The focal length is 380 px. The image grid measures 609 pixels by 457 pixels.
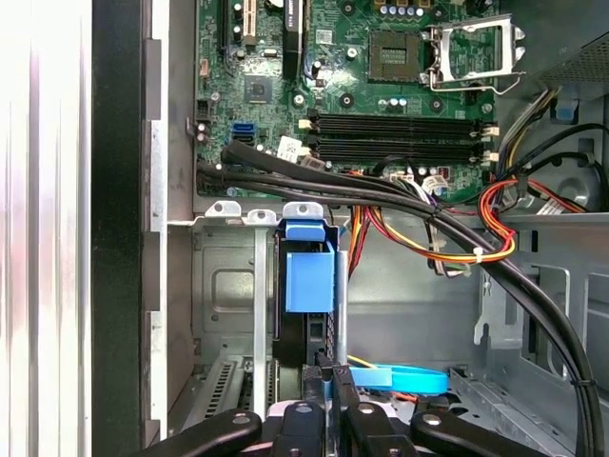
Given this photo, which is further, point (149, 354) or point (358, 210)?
point (358, 210)

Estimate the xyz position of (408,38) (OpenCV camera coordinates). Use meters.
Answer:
(0.085, -0.159, 0.306)

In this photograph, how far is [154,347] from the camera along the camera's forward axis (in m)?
0.152

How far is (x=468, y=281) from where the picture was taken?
0.335 metres

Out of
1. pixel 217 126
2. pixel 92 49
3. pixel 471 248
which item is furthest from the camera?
pixel 217 126

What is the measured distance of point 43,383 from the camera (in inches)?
12.29

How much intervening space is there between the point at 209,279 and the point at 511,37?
307 millimetres

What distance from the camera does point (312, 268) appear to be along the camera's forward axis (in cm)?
16.4

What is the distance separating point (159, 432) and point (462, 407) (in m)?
0.214

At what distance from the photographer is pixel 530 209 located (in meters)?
0.290

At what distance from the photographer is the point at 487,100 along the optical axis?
0.312 meters

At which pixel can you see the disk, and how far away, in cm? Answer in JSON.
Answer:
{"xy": [309, 276], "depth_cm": 16.4}

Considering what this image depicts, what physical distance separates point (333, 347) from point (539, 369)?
174mm

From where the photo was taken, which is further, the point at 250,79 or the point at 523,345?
the point at 523,345

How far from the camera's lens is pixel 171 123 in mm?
244

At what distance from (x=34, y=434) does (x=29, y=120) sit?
262 millimetres

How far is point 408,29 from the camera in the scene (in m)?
0.306

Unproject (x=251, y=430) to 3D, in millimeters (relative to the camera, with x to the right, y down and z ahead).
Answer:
(-14, 54, 102)
